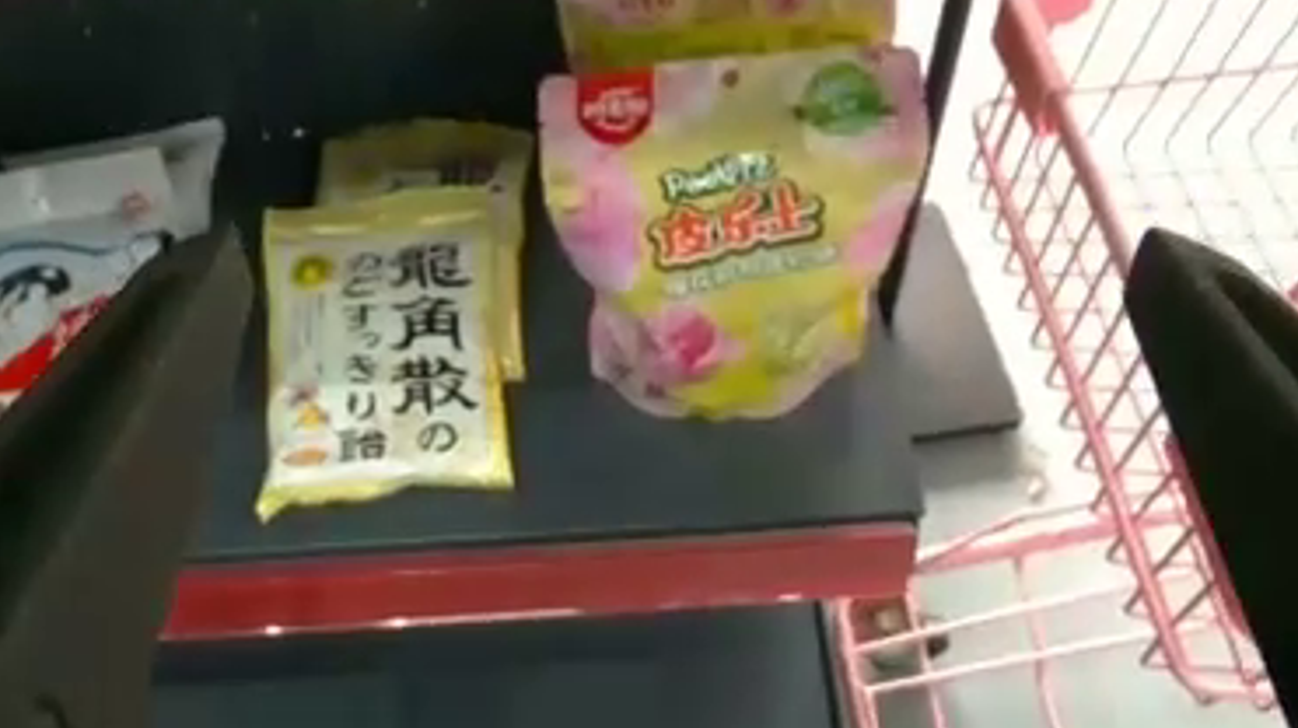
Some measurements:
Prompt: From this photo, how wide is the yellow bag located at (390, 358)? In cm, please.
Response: To grasp the yellow bag located at (390, 358), the gripper must open about 12.0cm.

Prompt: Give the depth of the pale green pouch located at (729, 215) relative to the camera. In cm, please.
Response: The pale green pouch located at (729, 215) sits 54.6cm from the camera.

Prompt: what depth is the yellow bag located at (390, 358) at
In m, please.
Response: Seen from the camera, the yellow bag located at (390, 358) lies at a depth of 0.625m.

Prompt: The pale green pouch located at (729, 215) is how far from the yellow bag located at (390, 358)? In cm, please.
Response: From the yellow bag located at (390, 358) to the pale green pouch located at (729, 215) it is 20.5cm.

